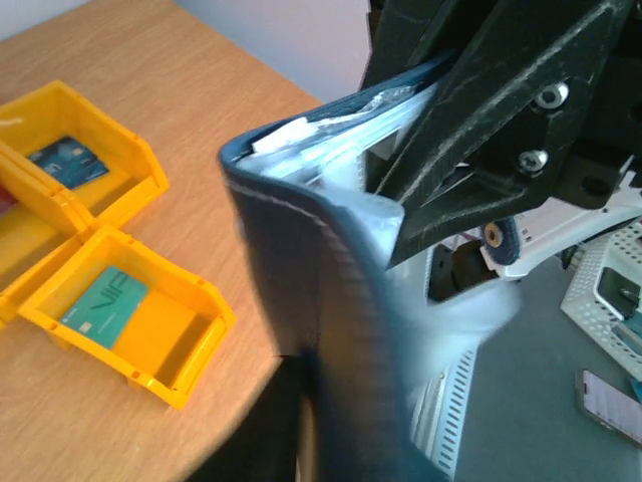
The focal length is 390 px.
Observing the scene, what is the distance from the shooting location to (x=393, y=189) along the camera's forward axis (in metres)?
0.091

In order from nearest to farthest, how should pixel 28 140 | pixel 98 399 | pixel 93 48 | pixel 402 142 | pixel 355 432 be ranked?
1. pixel 355 432
2. pixel 402 142
3. pixel 98 399
4. pixel 28 140
5. pixel 93 48

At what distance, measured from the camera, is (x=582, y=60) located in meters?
0.089

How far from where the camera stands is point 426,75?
0.317 ft

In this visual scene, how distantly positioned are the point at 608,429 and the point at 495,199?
2.477 feet

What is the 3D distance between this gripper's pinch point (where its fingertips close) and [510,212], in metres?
0.077

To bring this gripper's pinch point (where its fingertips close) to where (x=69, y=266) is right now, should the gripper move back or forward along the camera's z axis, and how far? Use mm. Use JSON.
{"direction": "forward", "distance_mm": 300}

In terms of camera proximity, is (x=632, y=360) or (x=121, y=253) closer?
(x=121, y=253)

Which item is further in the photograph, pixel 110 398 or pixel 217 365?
pixel 217 365

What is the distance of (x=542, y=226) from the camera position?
1.520 feet

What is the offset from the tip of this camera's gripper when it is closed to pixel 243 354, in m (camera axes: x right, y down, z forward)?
(-0.095, 0.113, 0.398)

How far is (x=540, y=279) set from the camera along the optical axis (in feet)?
2.513

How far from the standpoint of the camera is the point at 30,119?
48.0cm

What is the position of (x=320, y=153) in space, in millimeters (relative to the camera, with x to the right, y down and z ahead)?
(1, -17, 78)

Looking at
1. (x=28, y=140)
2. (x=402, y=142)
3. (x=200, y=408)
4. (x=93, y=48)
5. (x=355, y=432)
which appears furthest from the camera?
(x=93, y=48)

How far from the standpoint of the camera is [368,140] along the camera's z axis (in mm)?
84

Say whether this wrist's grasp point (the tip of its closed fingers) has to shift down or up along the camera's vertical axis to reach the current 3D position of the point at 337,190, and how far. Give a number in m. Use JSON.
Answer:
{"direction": "up", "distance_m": 0.044}

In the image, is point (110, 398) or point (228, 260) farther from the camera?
point (228, 260)

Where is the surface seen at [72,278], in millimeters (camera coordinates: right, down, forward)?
(-257, 42, 408)

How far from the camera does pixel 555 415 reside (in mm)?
623

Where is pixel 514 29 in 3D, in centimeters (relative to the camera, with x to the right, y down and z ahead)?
(4.4, -4.6, 8.6)

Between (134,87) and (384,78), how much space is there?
64.4cm

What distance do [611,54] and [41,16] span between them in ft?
2.570

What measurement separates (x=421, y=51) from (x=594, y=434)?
0.775 m

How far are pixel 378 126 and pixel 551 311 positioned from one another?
31.22 inches

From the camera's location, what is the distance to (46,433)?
385 mm

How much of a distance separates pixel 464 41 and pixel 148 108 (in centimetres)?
61.4
